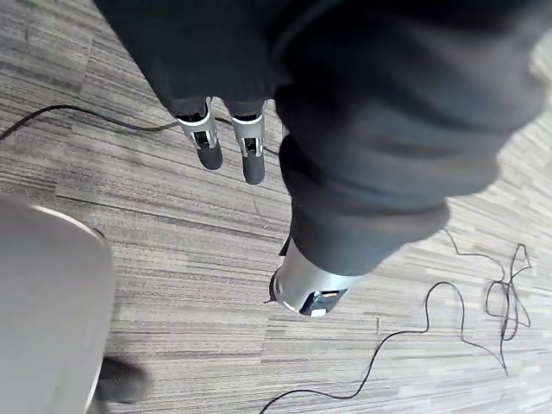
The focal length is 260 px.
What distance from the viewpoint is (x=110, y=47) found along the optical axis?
1.589ft

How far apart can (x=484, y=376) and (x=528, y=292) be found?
1.572 feet

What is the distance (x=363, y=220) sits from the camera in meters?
0.071

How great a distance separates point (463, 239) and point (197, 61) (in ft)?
3.904

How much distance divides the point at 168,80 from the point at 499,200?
4.640 feet

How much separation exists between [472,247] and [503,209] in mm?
274

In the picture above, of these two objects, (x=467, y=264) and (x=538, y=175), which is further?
(x=538, y=175)

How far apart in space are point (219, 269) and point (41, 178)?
1.184 ft

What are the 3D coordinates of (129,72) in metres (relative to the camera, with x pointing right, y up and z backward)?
(-0.292, 0.273, -0.499)

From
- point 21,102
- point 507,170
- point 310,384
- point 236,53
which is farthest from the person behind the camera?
point 507,170

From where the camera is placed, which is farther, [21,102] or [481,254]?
[481,254]

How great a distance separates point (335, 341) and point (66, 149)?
2.574ft

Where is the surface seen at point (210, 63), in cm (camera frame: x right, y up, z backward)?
(-1.8, 3.8, -6.6)

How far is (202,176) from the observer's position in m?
0.572

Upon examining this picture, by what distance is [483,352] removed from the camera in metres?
1.096

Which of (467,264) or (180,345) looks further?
(467,264)

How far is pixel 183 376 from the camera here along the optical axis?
1.887ft

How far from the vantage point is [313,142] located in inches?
2.44

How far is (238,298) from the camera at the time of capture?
622mm

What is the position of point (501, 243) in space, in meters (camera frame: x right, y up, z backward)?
(0.944, -0.122, -1.128)

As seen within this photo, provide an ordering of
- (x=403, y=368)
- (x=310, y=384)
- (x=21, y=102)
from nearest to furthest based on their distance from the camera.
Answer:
(x=21, y=102) < (x=310, y=384) < (x=403, y=368)

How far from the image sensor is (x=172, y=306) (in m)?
0.559

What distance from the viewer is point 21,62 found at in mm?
430
